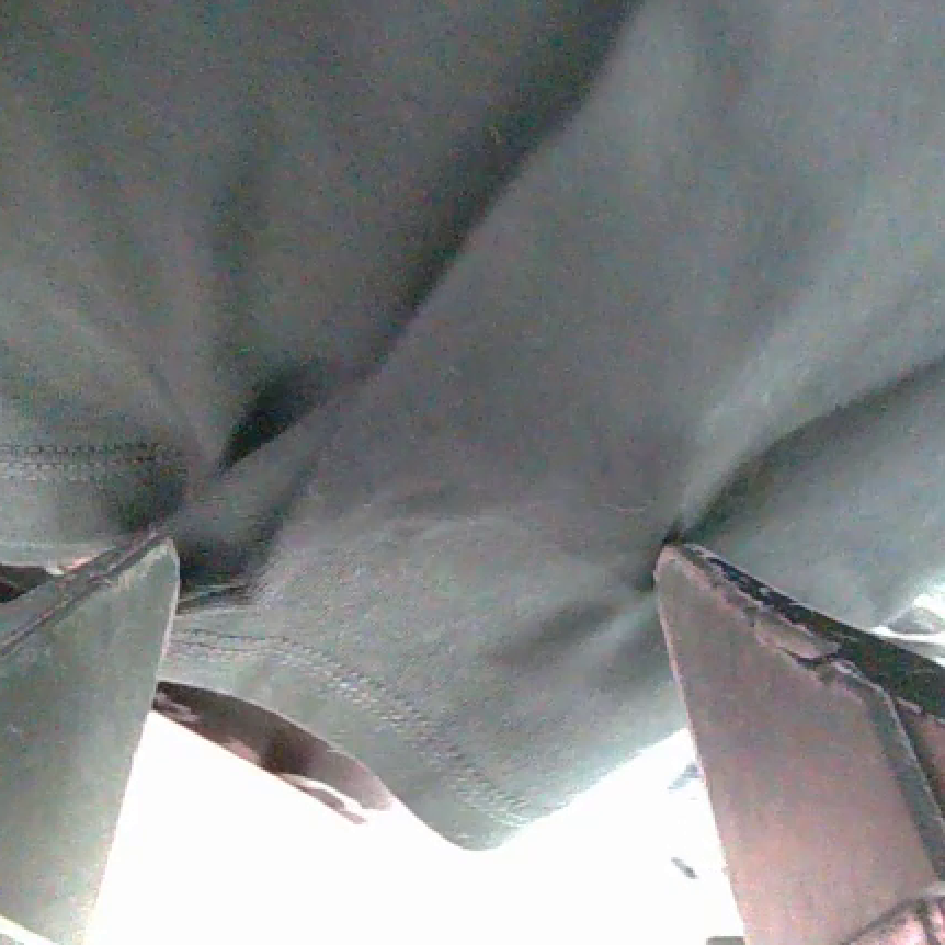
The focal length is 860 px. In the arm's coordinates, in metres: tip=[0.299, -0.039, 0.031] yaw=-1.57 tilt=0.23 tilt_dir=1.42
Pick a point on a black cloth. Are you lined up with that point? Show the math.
Black cloth: pixel (439, 266)
Going straight down, the gripper lands at: (419, 549)
Offset right in the image ≈ -0.001 m
Offset up in the image ≈ 0.051 m
Image right, in the arm's axes = (cos(yaw), sin(yaw)) = (cos(-1.57), sin(-1.57)) = (0.001, -1.000)
Image up, in the arm's axes = (-sin(yaw), cos(yaw)) = (1.000, 0.001)
Move = offset right * image right + offset up * image up = -0.001 * (0.001, -1.000) + 0.051 * (1.000, 0.001) = (0.051, 0.001) m
Goal = tip + move = (0.299, -0.039) + (0.051, 0.001) = (0.350, -0.038) m
Distance to move = sqrt(0.051^2 + 0.001^2) = 0.051 m
Lined up (within 0.02 m)? 0.051 >= 0.02, so no
